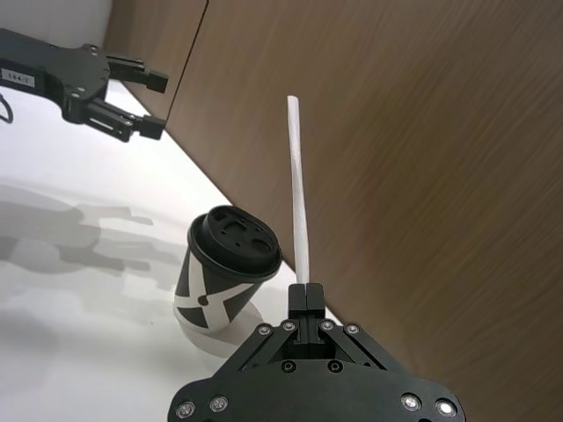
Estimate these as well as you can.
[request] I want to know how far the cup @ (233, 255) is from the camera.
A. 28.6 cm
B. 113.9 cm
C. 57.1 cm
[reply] A.
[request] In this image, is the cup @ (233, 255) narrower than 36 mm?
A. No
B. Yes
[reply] A.
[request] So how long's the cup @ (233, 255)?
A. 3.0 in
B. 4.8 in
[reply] B.
